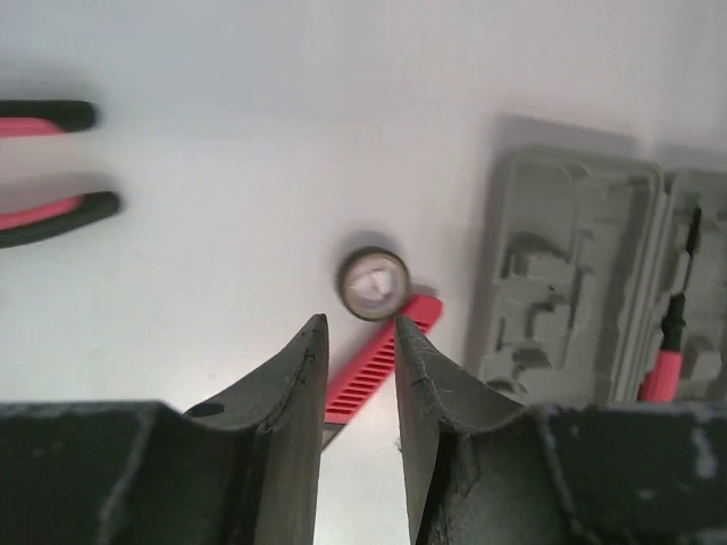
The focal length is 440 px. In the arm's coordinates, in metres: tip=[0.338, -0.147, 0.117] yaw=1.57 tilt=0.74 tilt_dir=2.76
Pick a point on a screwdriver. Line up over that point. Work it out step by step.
Screwdriver: at (660, 385)
Going straight down, the gripper lands at: (302, 272)
Gap right in the picture ≈ 0.264 m
Gap up in the picture ≈ -0.103 m
Picture right, in the arm's axes = (cos(yaw), sin(yaw)) = (cos(1.57), sin(1.57)) = (0.001, 1.000)
Picture up, in the arm's axes = (-sin(yaw), cos(yaw)) = (-1.000, 0.001)
Move = gap right × picture right + gap up × picture up = 0.264 × (0.001, 1.000) + (-0.103) × (-1.000, 0.001) = (0.103, 0.264) m
Goal = tip + move = (0.338, -0.147) + (0.103, 0.264) = (0.441, 0.117) m
Length of the move = √(0.103² + 0.264²) = 0.283 m
Lined up before moving (within 0.02 m)? 0.283 ≥ 0.02, so no
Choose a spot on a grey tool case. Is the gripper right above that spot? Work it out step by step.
Grey tool case: at (588, 260)
Going straight down, the gripper lands at: (302, 272)
Gap right in the picture ≈ 0.189 m
Gap up in the picture ≈ -0.003 m
Picture right, in the arm's axes = (cos(yaw), sin(yaw)) = (cos(1.57), sin(1.57)) = (0.001, 1.000)
Picture up, in the arm's axes = (-sin(yaw), cos(yaw)) = (-1.000, 0.001)
Move = gap right × picture right + gap up × picture up = 0.189 × (0.001, 1.000) + (-0.003) × (-1.000, 0.001) = (0.003, 0.189) m
Goal = tip + move = (0.338, -0.147) + (0.003, 0.189) = (0.341, 0.042) m
Length of the move = √(0.003² + 0.189²) = 0.189 m
Lined up (within 0.02 m)? 0.189 ≥ 0.02, so no
